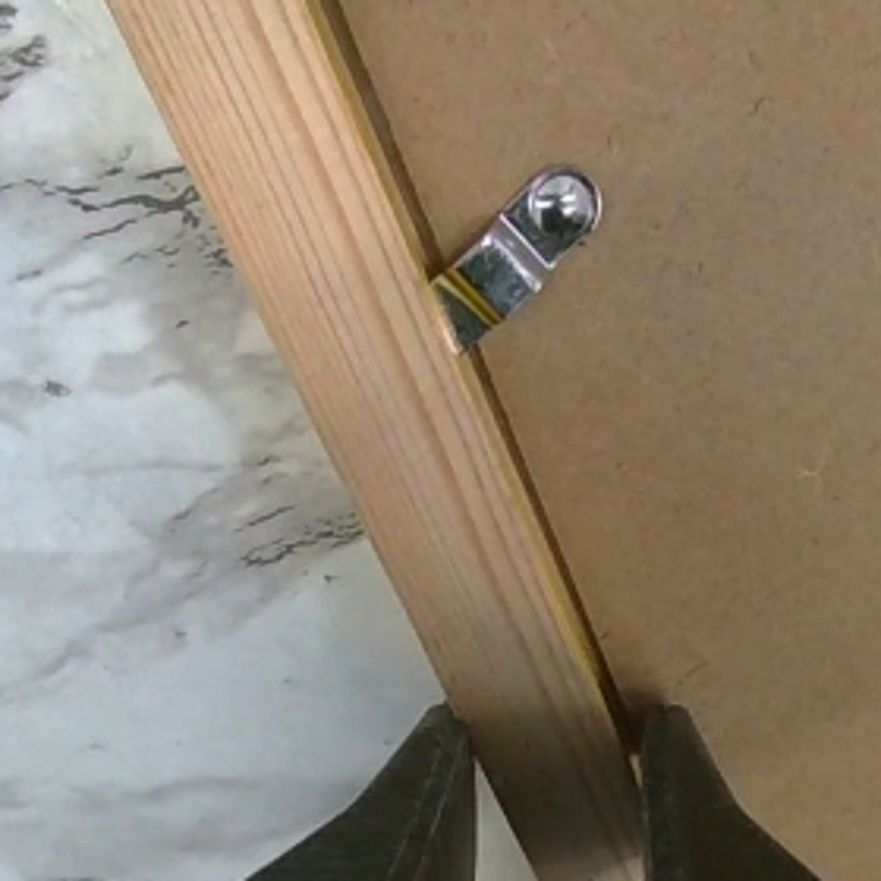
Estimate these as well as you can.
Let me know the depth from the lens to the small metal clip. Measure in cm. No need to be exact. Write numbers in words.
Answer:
Twelve centimetres
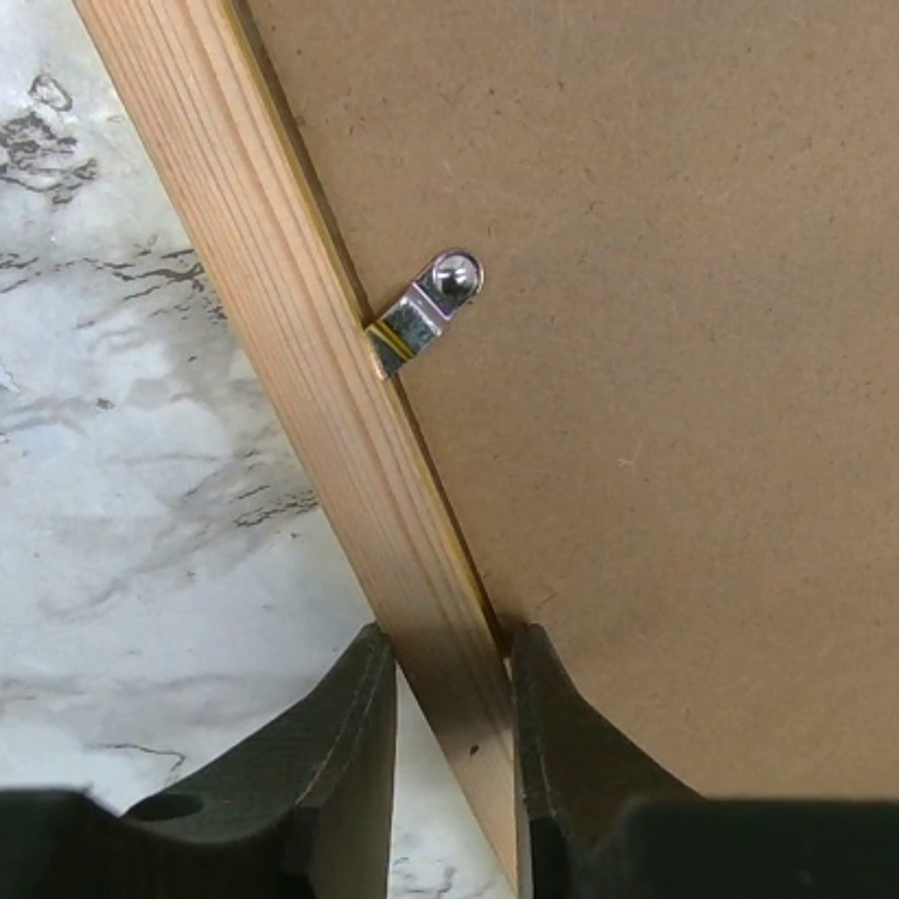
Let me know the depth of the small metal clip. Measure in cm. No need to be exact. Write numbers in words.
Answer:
Twelve centimetres
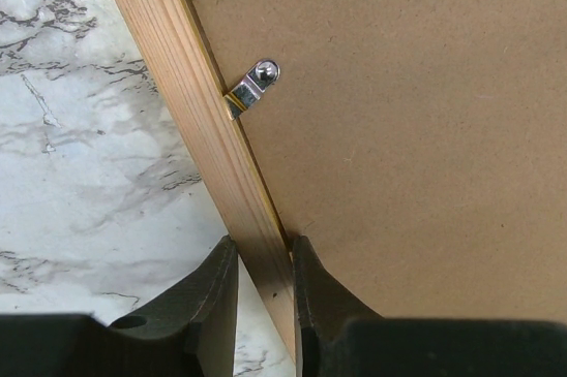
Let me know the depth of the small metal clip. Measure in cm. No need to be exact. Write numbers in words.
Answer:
Twelve centimetres
